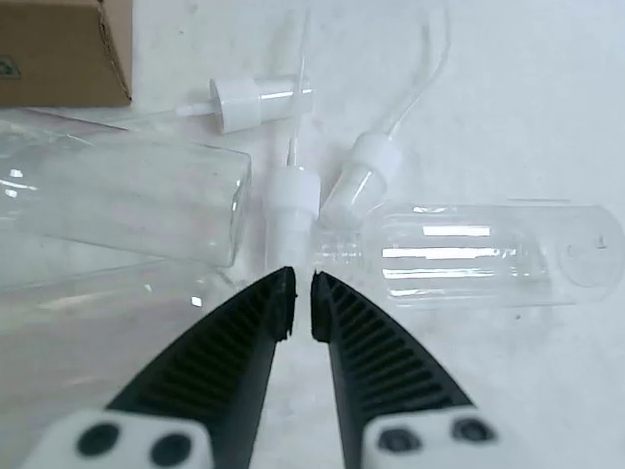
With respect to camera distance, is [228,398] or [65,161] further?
[65,161]

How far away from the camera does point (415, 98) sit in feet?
0.79

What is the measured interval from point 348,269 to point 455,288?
4.9 cm

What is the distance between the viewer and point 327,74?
0.777 feet

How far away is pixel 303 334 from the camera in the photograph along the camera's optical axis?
0.588ft

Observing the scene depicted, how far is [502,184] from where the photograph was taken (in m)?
0.23

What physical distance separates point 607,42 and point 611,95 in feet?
0.17

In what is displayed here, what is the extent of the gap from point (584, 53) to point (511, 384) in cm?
22.5

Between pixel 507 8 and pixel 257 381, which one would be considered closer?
pixel 257 381

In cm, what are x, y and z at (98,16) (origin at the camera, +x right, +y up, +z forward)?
(-7.2, 7.4, 15.4)

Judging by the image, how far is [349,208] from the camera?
0.630 feet

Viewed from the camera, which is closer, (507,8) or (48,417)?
(48,417)

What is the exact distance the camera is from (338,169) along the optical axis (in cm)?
21.2

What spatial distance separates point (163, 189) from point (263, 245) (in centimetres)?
4.8

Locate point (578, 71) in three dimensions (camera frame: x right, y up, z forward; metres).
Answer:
(0.165, 0.101, 0.277)

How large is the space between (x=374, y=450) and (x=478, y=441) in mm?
17

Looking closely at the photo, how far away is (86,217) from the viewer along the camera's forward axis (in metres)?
0.18

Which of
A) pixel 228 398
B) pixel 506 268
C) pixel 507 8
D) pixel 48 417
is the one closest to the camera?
pixel 228 398

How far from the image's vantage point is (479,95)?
251 millimetres

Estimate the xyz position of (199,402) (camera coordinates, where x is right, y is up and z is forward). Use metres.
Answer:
(-0.022, -0.032, 0.088)

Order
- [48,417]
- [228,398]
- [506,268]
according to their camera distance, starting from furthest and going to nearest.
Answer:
1. [506,268]
2. [48,417]
3. [228,398]

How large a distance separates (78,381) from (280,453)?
0.07 metres

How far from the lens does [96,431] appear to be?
0.246ft
